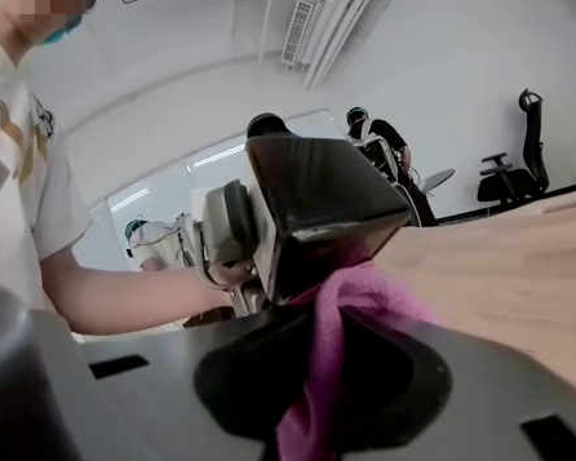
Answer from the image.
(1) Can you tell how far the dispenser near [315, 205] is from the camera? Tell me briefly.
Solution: Estimated at 0.07 m.
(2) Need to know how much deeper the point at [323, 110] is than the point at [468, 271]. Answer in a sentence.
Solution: It's 2.23 m deeper.
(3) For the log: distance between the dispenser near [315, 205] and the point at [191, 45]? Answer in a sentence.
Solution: I'd say 2.90 m.
